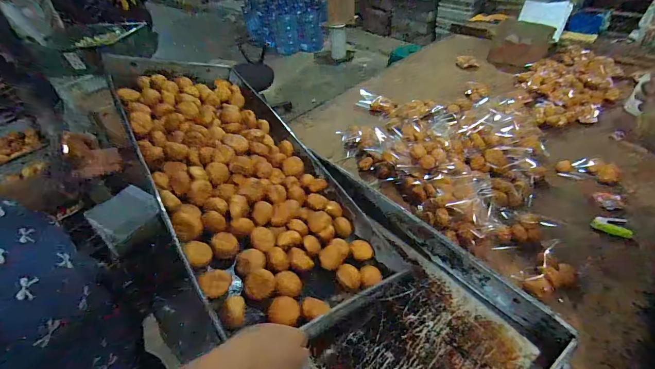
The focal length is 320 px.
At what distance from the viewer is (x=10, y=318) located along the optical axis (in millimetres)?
445

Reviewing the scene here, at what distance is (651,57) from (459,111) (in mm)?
1095

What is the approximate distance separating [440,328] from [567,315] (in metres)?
0.355

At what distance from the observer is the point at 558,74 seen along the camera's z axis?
133.1 cm

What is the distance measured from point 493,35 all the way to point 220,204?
1658 mm

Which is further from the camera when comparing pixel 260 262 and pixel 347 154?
pixel 347 154

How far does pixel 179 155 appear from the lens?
0.690 metres

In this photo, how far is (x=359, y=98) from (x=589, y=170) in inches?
34.17

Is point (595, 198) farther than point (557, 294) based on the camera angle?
Yes

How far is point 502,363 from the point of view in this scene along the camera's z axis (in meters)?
0.539

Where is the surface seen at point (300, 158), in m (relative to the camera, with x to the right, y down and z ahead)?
(-0.066, -0.063, 0.785)

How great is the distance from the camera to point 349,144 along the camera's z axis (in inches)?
44.96

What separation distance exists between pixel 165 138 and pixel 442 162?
743 mm

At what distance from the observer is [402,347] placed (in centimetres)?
57.1

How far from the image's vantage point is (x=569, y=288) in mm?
733

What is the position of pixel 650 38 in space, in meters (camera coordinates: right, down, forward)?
(1.532, -0.690, 1.531)

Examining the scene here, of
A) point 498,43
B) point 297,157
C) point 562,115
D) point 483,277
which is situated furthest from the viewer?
point 498,43

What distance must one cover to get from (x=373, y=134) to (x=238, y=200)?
2.235 feet

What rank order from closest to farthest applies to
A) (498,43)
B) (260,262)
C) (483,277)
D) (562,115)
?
(260,262), (483,277), (562,115), (498,43)

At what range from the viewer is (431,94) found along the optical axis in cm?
173.7

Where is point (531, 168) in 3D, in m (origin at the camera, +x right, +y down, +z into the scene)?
(0.624, -0.050, 0.987)

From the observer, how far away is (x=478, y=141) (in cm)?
104.0

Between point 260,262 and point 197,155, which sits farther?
point 197,155
